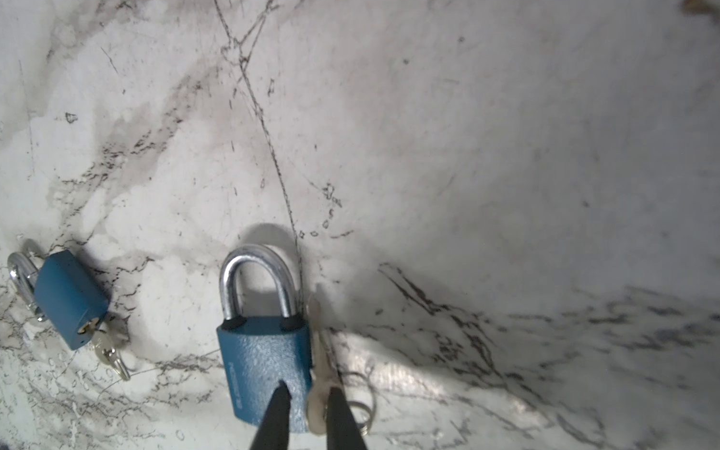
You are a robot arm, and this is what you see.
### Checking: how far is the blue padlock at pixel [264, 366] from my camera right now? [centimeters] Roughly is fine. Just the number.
11

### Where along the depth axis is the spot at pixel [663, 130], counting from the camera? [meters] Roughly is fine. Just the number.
0.08

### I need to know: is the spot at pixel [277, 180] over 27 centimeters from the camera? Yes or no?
No.

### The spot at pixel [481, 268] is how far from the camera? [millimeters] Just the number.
96

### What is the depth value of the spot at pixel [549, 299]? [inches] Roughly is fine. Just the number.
4

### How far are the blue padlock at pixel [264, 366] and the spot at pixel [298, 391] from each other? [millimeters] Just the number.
14

